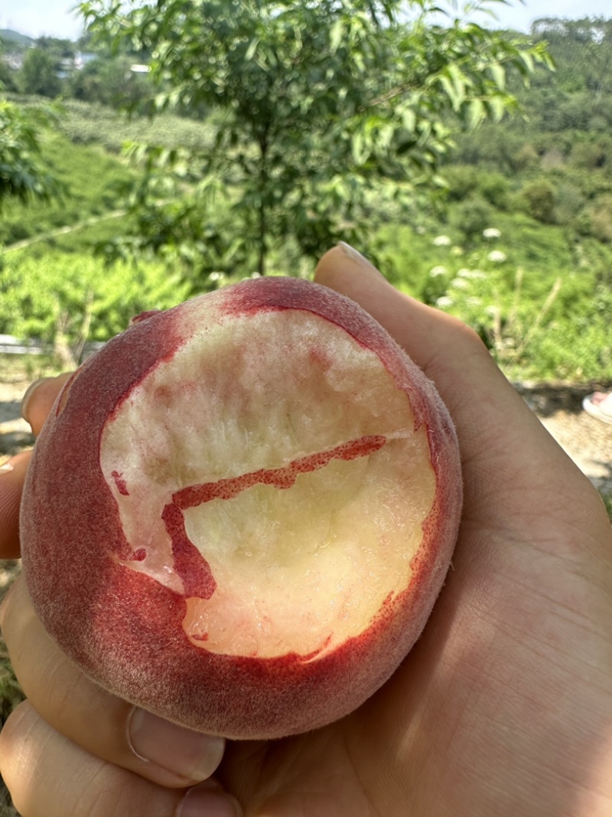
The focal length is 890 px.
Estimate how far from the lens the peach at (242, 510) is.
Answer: 5.0 inches
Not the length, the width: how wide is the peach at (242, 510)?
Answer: 2.5 inches
